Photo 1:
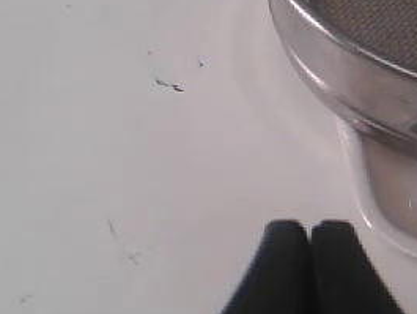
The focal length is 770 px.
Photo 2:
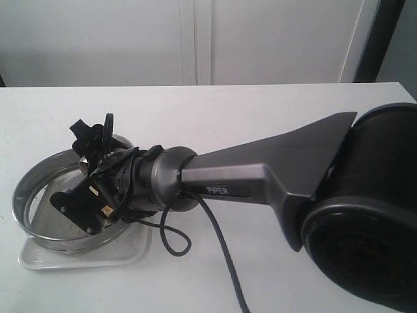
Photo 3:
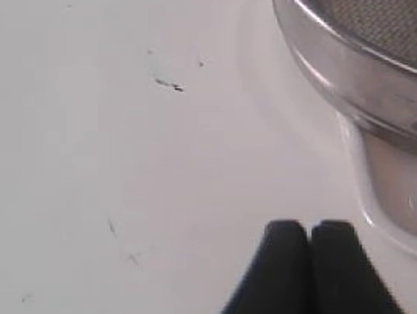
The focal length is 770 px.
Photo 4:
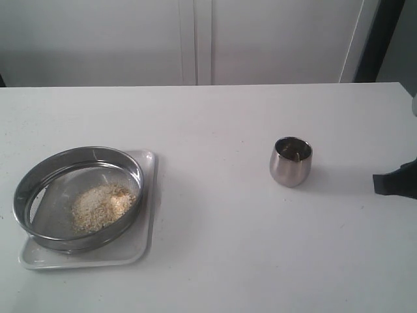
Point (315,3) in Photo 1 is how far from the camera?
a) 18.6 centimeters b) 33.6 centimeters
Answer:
b)
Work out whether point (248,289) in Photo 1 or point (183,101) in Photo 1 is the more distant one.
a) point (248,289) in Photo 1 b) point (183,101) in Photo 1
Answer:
b)
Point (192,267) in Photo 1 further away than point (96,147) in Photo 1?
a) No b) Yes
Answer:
a)
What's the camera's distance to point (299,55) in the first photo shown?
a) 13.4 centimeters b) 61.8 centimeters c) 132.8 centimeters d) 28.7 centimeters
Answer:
d)
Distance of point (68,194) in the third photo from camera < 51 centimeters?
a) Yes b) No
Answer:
a)
